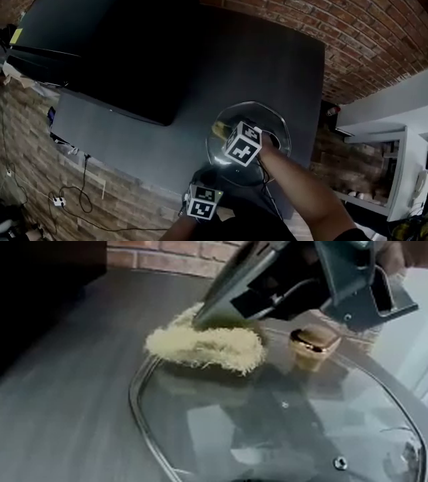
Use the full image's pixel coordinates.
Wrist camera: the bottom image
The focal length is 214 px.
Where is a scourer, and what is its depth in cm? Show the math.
Position in the image: (204, 347)
Edge pixels: (157, 329), (263, 347)
Span in the image = √((263 − 157)² + (347 − 329)²) = 108 px
True span ≈ 8.8 cm
Depth = focal length × true span ÷ span in the image = 214 × 8.8 ÷ 108 = 17.4 cm
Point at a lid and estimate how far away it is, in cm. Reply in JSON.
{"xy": [277, 438], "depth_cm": 17.1}
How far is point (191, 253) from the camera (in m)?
0.59
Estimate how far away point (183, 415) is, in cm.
16.9
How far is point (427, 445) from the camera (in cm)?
20.4
